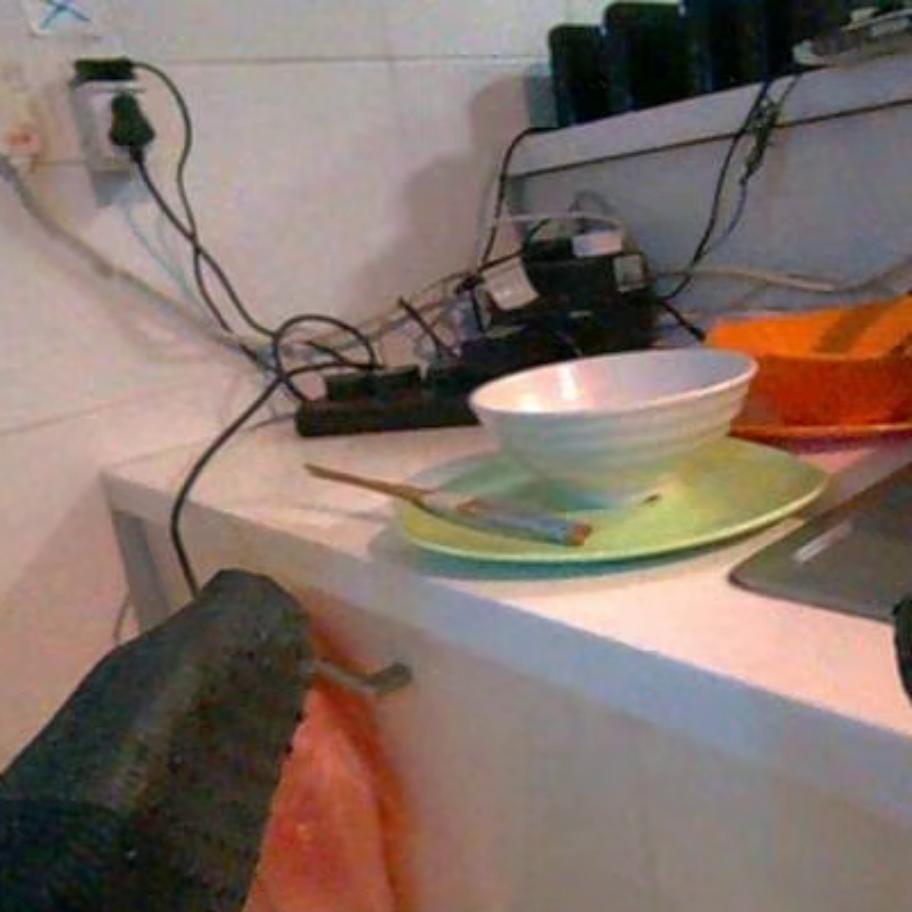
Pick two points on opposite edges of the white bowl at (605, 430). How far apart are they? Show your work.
True span ≈ 12.4 cm
Opposite edges: (500, 444), (734, 415)
Apparent span = √((734 - 500)² + (444 - 415)²) = 236 px
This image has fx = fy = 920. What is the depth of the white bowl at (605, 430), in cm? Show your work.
Distance = focal length · true span / apparent span = 920 · 12.4 / 236 = 48.3 cm
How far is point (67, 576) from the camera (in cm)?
83.9
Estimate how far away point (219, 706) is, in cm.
7.6
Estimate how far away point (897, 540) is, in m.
0.42
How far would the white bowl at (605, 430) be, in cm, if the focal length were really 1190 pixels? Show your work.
Distance = focal length · true span / apparent span = 1190 · 12.4 / 236 = 62.5 cm
